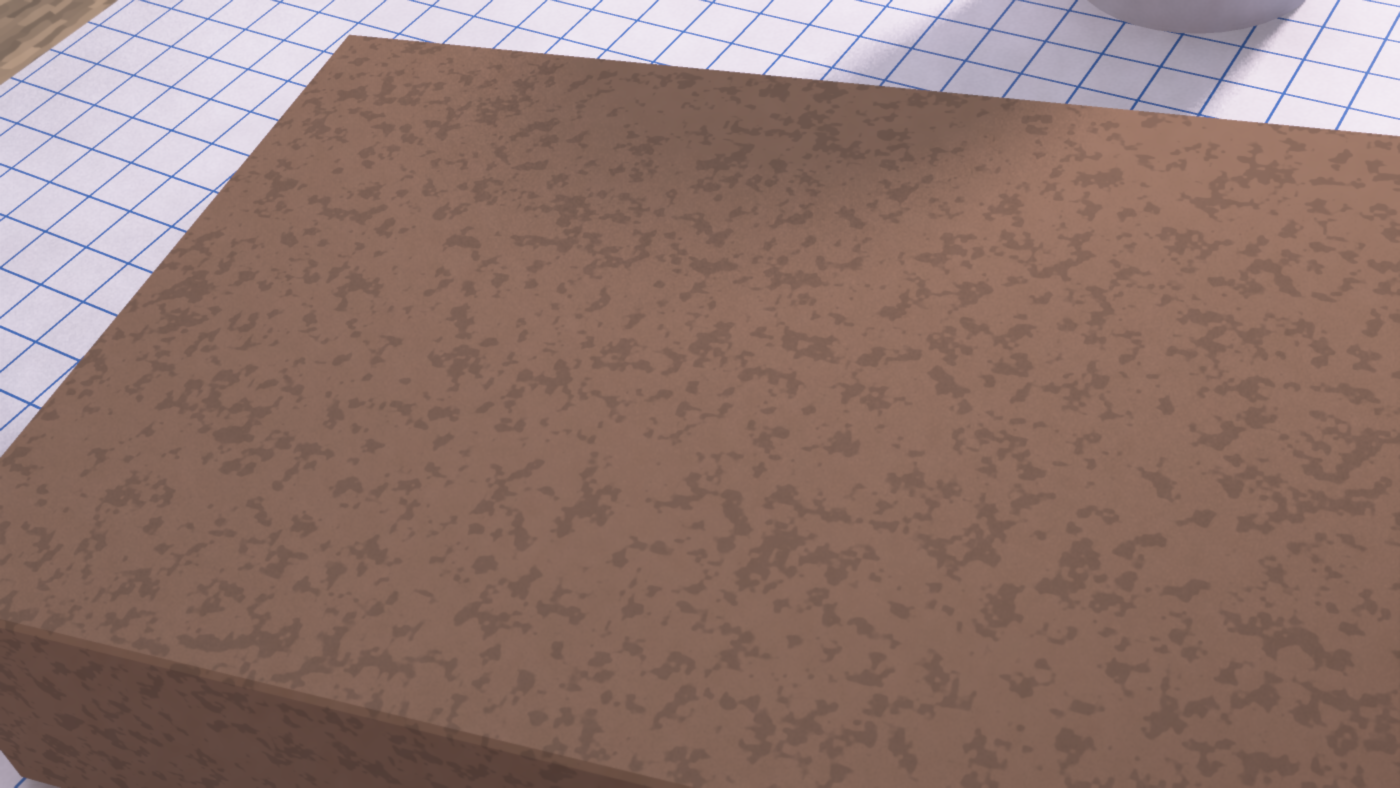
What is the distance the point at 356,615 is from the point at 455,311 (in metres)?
0.056

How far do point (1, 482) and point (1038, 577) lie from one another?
14.3cm

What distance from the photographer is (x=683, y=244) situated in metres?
0.248

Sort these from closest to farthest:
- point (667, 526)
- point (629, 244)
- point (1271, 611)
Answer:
point (1271, 611) < point (667, 526) < point (629, 244)

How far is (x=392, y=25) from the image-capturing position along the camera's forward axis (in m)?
0.390

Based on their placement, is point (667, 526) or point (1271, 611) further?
point (667, 526)

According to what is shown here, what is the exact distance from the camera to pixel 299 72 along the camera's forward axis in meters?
0.380

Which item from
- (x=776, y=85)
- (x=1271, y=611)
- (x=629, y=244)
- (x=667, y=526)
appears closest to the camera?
(x=1271, y=611)

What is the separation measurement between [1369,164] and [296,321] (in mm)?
161

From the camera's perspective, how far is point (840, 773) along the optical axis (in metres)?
0.181

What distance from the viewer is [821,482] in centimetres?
21.2

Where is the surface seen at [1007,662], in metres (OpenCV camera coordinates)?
(0.035, 0.031, 0.189)

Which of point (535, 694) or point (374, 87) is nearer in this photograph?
point (535, 694)

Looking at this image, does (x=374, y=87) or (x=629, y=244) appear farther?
(x=374, y=87)

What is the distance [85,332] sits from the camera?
32.4 cm

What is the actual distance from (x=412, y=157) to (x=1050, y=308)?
0.110 m

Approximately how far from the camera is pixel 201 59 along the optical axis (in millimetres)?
390

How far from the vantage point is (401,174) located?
270 millimetres

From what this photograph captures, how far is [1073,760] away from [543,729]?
0.197 ft

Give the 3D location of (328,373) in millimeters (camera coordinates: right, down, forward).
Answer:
(-54, -3, 238)

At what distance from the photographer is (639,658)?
0.196 m

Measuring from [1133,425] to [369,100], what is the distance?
147mm

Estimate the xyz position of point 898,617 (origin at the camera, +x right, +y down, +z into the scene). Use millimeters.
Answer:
(24, 27, 195)
